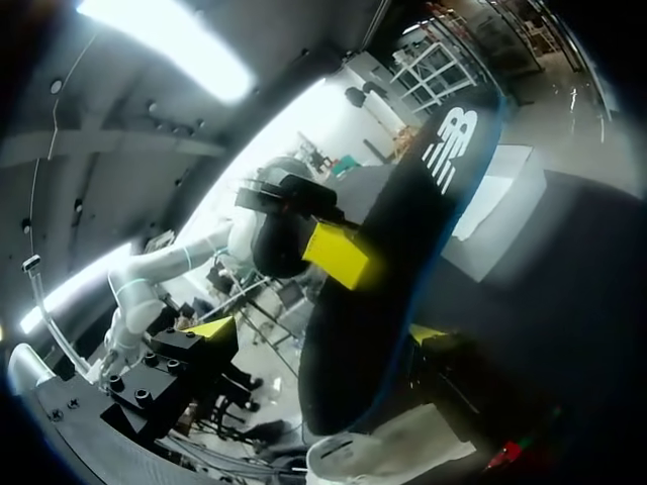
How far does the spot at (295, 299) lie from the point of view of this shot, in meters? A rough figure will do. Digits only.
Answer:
2.0
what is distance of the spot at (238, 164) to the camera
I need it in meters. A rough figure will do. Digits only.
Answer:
4.2
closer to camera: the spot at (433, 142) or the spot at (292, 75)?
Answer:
spot at (433, 142)
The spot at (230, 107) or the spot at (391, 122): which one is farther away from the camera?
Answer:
spot at (391, 122)
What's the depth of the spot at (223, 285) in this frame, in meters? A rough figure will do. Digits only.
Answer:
4.1
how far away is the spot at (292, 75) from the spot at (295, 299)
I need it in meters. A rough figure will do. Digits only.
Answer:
4.6
